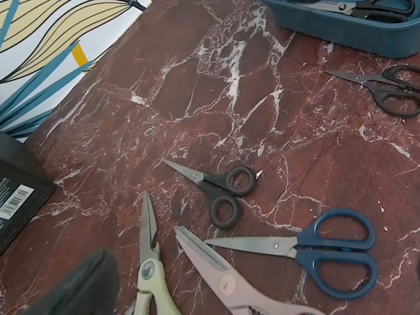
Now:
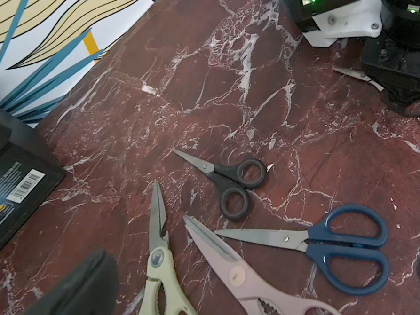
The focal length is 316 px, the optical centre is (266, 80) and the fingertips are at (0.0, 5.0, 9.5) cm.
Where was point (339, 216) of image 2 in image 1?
[327, 220]
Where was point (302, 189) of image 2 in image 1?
[291, 195]
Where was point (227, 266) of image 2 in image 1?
[218, 275]
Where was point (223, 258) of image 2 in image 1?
[213, 268]
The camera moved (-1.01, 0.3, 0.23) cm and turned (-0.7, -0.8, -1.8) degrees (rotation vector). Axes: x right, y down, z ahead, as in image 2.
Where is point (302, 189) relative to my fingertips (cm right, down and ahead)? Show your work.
Same point in image 1: (291, 195)
Lens distortion: small
With the camera's turn undone = (291, 195) rotated by (0.7, 0.8, 1.8) degrees = (292, 192)
Disparity in x = 292 - 302 = -10 px
Pixels from centre = 292 - 266 = 26 px
Depth = (focal length * move right - pixels from centre * move ahead) / disparity = (316 * (-1.01) - 26 * 0.23) / (-10) = (-319.16 - 5.98) / (-10) = -325.14 / (-10) = 32.5 cm
Right of the camera: about 3.6 cm
Down from the camera: about 10.5 cm
From the fingertips = (right, down, depth) - fingertips = (3.6, 10.5, 32.5) - (0.0, 5.0, 9.5) = (3.6, 5.5, 23.0) cm
Would the fingertips close on that exact spot? no
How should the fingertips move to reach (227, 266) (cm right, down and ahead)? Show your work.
Same point in image 1: (218, 275)
Lens distortion: small
With the camera's turn undone = (218, 275) rotated by (0.7, 0.8, 1.8) degrees = (217, 268)
Disparity in x = 217 - 227 = -10 px
Pixels from centre = 217 - 266 = -49 px
Depth = (focal length * move right - pixels from centre * move ahead) / disparity = (316 * (-1.01) - (-49) * 0.23) / (-10) = (-319.16 - (-11.27)) / (-10) = -307.89 / (-10) = 30.8 cm
Right of the camera: about -3.8 cm
Down from the camera: about 17.0 cm
From the fingertips = (right, down, depth) - fingertips = (-3.8, 17.0, 30.8) - (0.0, 5.0, 9.5) = (-3.8, 12.0, 21.3) cm
Would the fingertips close on that exact spot? no
